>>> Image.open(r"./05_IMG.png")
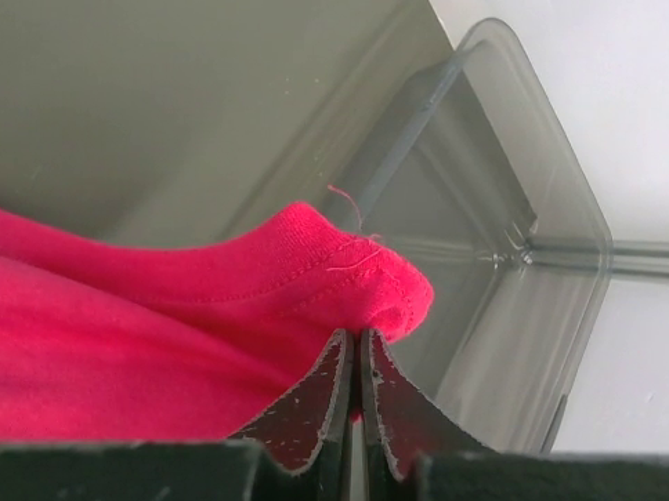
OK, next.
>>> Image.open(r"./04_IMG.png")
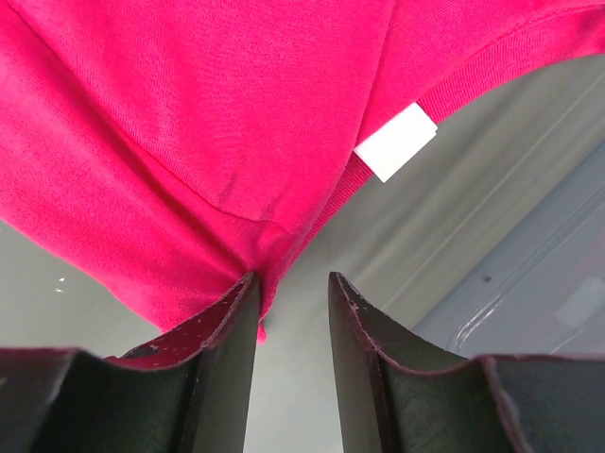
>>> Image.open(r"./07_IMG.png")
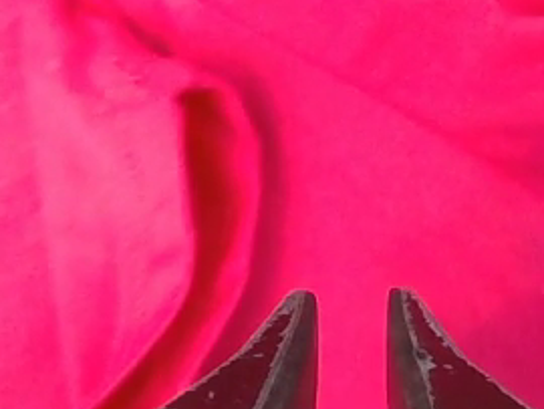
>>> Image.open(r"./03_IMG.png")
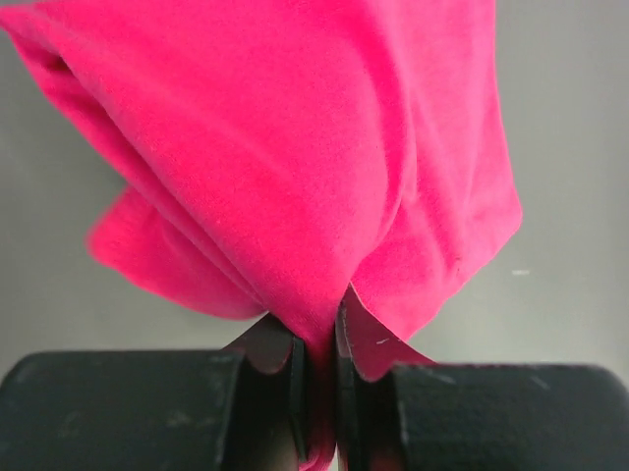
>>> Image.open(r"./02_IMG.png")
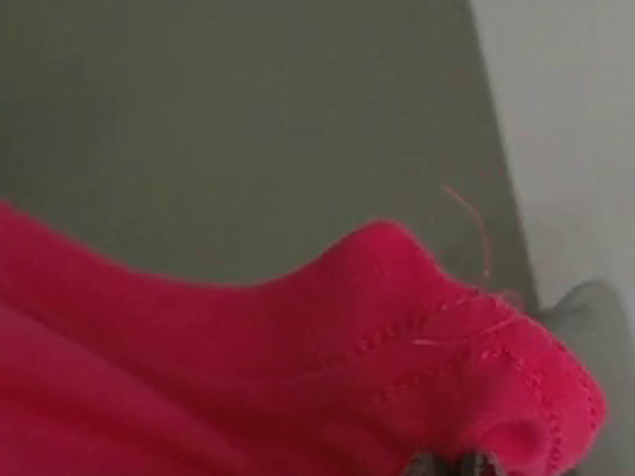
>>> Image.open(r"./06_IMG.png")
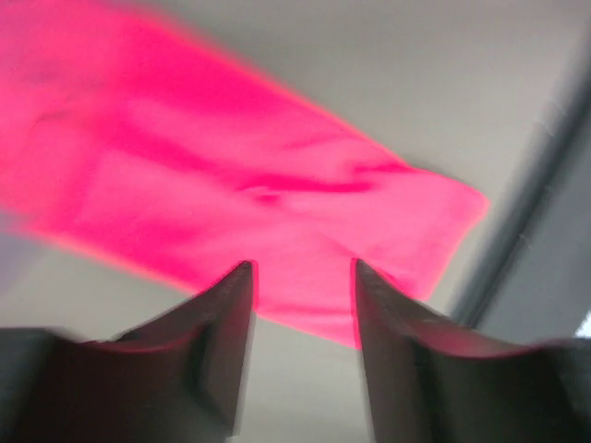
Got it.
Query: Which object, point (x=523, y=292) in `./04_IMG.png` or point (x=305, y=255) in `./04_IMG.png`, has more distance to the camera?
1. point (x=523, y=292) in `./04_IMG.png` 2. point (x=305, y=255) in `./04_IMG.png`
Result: 1. point (x=523, y=292) in `./04_IMG.png`
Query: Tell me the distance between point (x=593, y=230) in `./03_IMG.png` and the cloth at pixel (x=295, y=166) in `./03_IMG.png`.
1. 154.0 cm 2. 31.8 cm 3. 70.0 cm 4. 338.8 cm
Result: 2. 31.8 cm
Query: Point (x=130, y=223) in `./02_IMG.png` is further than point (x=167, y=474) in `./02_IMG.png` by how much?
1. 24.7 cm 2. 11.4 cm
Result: 1. 24.7 cm
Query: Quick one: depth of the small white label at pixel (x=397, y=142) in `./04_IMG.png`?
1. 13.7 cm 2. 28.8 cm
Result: 1. 13.7 cm
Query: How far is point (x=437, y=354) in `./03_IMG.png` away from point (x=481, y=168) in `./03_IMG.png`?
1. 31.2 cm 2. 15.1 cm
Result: 2. 15.1 cm
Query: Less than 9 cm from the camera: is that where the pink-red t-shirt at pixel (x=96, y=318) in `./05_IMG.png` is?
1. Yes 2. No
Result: 2. No
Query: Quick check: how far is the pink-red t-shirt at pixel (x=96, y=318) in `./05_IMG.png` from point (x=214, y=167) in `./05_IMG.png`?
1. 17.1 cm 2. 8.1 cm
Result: 1. 17.1 cm
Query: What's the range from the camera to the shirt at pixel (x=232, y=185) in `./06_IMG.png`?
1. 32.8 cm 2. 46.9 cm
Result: 1. 32.8 cm
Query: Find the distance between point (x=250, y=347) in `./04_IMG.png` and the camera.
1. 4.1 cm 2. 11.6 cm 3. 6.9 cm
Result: 2. 11.6 cm
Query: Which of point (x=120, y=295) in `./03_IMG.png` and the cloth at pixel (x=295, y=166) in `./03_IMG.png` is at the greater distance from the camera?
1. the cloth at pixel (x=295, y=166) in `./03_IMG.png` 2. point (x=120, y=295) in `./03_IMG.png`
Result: 2. point (x=120, y=295) in `./03_IMG.png`
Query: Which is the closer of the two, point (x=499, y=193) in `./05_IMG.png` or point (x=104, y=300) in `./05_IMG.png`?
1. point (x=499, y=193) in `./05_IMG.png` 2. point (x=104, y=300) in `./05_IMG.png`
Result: 2. point (x=104, y=300) in `./05_IMG.png`
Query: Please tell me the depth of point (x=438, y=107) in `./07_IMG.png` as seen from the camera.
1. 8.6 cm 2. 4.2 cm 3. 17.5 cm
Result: 3. 17.5 cm
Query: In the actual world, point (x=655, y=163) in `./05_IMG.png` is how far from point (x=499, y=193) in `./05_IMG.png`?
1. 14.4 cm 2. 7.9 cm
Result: 1. 14.4 cm
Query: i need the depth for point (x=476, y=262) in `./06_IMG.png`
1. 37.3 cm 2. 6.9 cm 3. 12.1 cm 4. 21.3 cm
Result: 1. 37.3 cm
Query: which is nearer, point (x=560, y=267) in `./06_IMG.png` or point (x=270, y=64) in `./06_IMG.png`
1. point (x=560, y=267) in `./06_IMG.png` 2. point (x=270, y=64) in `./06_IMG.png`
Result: 2. point (x=270, y=64) in `./06_IMG.png`
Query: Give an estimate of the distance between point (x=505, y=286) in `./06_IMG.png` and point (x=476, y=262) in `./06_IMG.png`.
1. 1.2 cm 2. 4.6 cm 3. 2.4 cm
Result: 2. 4.6 cm
